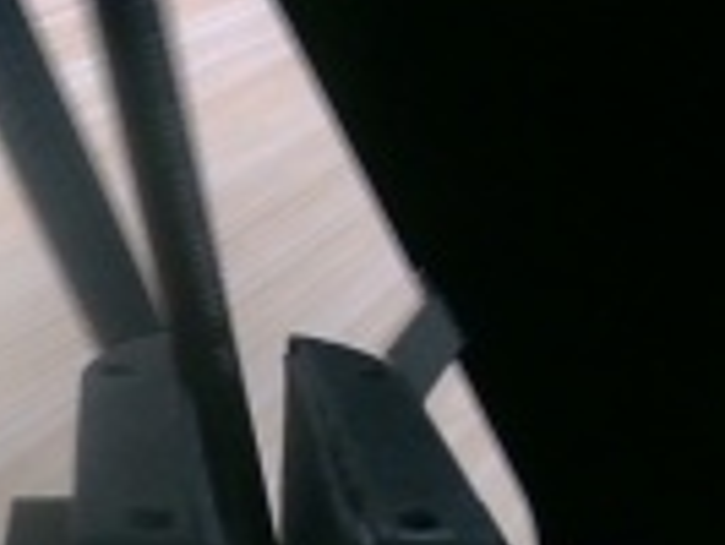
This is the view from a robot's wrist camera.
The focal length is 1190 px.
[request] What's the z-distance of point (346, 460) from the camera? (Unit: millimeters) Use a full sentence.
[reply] The depth of point (346, 460) is 87 mm.
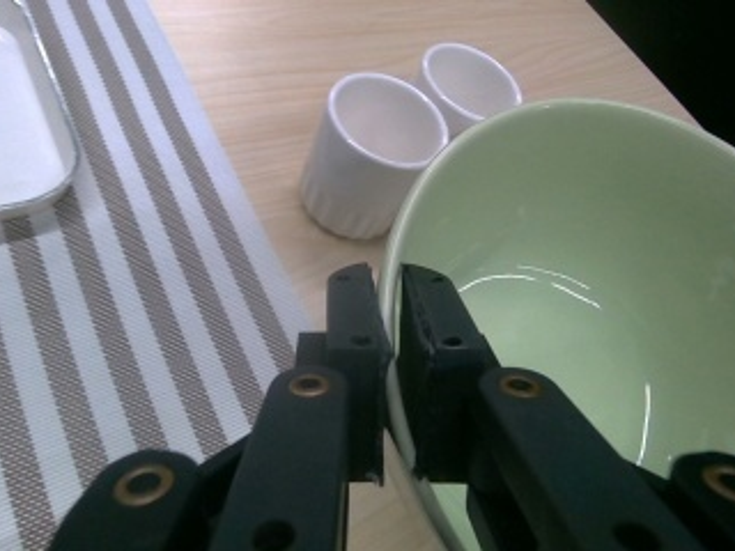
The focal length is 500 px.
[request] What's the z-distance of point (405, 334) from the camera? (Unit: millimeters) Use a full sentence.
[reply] The depth of point (405, 334) is 92 mm.
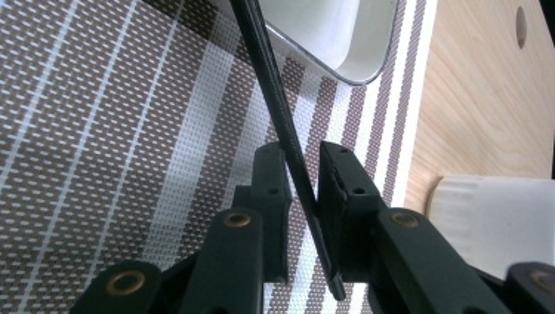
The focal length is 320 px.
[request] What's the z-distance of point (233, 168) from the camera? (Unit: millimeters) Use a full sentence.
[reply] The depth of point (233, 168) is 115 mm.
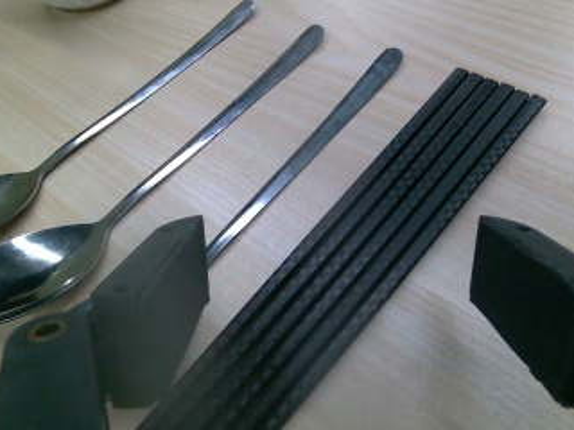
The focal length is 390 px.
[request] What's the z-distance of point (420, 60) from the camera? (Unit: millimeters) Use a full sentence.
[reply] The depth of point (420, 60) is 173 mm.
